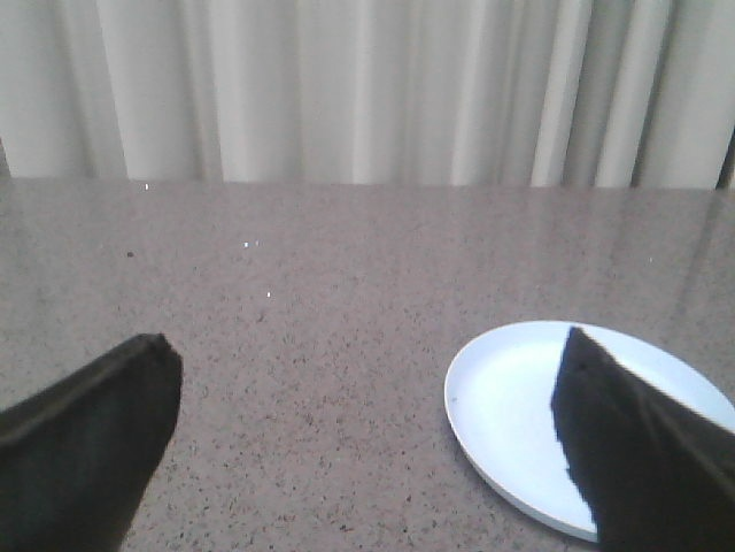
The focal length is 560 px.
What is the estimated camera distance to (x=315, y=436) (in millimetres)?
363

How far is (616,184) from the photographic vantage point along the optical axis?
0.76 meters

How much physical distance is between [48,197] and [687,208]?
0.78m

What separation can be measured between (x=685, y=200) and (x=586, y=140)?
141 mm

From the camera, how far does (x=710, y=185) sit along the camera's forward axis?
749 millimetres

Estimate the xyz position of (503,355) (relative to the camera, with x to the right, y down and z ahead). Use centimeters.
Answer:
(10.2, 8.0, 42.7)

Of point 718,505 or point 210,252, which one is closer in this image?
point 718,505

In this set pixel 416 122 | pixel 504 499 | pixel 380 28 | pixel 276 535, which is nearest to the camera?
pixel 276 535

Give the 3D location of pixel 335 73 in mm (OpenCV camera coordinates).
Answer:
(-40, -219, 697)

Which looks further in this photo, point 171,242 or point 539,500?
point 171,242

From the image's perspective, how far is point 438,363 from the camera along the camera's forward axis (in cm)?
43.0

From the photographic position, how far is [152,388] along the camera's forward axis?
93mm

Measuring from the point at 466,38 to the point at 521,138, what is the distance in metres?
0.15

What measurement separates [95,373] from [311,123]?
26.78 inches

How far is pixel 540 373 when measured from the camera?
421 millimetres

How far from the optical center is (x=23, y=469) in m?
0.07

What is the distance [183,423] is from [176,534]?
81mm

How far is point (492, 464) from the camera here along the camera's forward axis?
13.56 inches

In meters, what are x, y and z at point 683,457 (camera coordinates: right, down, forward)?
(0.039, 0.025, 0.070)

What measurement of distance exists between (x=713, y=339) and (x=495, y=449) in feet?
0.74

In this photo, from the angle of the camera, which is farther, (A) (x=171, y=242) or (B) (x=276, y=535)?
(A) (x=171, y=242)

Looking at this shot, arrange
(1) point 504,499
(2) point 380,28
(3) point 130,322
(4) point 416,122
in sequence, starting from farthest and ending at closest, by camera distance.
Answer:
(4) point 416,122, (2) point 380,28, (3) point 130,322, (1) point 504,499

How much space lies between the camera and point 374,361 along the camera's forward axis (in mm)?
429
